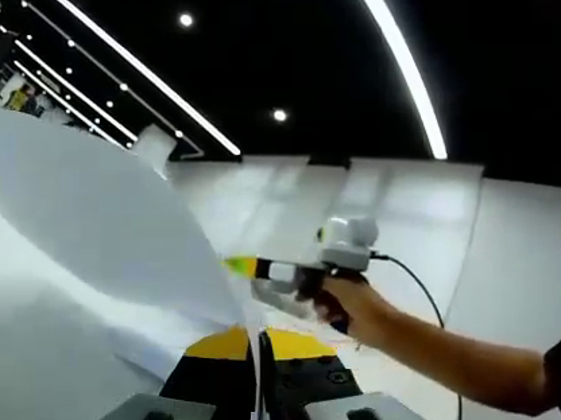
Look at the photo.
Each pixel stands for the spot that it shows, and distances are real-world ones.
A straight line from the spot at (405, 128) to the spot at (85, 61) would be 5.78 meters long.
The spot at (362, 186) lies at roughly 3.25 meters from the camera.
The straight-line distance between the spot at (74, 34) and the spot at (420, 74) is 5.39 meters.
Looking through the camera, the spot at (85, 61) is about 4.07 meters away.
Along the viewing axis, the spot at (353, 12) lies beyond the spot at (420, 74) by 0.31 meters.
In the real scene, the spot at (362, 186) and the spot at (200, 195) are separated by 3.28 meters, point to point.
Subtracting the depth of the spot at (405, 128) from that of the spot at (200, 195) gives 2.26 meters.
